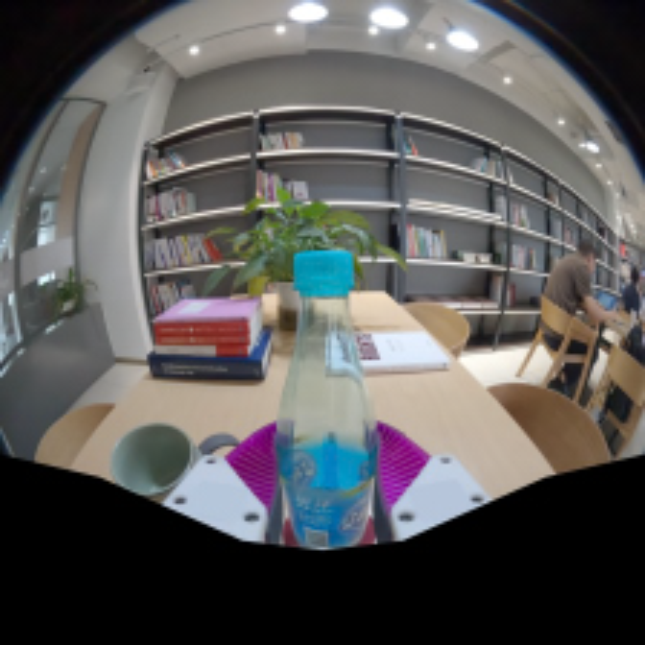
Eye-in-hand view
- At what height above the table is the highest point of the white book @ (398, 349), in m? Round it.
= 0.02
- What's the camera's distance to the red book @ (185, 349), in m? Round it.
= 0.42
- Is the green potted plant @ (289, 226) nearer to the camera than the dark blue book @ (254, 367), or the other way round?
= dark blue book
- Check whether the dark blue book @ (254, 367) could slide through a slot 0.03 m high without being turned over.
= Nope.
